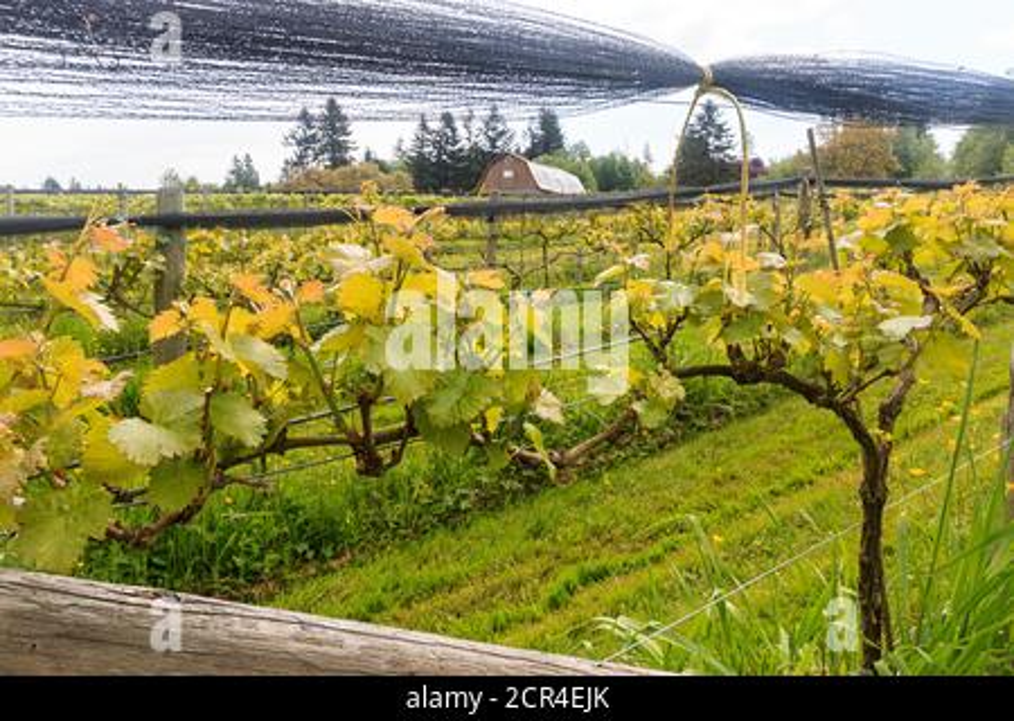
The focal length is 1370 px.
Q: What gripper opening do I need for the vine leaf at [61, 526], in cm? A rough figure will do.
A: 11 centimeters
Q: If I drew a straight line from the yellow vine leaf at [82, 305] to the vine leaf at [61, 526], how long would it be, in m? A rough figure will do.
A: 0.32 meters
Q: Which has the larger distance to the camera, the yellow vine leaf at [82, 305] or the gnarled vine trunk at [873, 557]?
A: the gnarled vine trunk
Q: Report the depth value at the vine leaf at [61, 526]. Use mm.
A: 1951 millimeters
